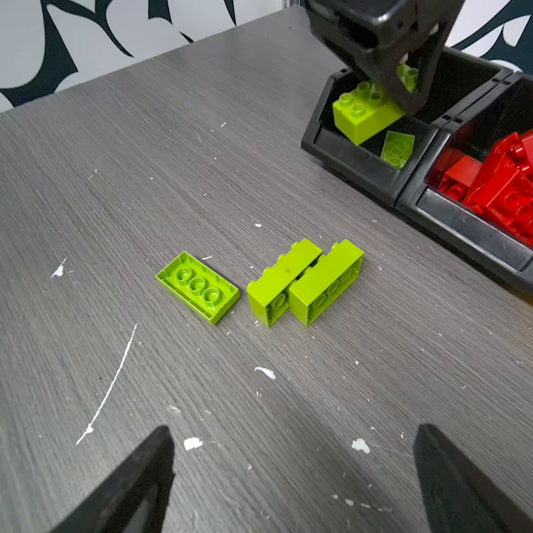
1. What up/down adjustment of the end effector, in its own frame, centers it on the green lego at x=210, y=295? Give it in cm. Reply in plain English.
The up/down offset of the green lego at x=210, y=295 from the tool axis, in gripper coordinates, is 3.9 cm down.
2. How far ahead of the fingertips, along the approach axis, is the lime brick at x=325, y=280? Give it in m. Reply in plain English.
Along the tool axis, the lime brick at x=325, y=280 sits beyond the tool tip by 0.130 m.
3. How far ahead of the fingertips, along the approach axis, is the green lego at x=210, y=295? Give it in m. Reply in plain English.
Along the tool axis, the green lego at x=210, y=295 sits beyond the tool tip by 0.145 m.
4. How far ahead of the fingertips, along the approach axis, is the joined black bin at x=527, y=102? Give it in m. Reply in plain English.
Along the tool axis, the joined black bin at x=527, y=102 sits beyond the tool tip by 0.269 m.
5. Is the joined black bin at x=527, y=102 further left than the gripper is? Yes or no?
no
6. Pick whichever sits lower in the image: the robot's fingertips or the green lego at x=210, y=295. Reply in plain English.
The robot's fingertips are lower in the image.
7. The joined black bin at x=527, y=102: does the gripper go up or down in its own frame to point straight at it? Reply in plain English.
To aim directly at the joined black bin at x=527, y=102, the end effector must shift, in its own frame, up.
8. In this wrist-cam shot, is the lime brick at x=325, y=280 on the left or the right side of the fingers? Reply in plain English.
The lime brick at x=325, y=280 is positioned to the gripper's right.
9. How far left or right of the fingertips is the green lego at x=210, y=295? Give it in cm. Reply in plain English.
The left-right offset of the green lego at x=210, y=295 with respect to the end effector is 6.7 cm left.
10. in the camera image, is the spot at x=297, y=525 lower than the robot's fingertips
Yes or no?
Yes.
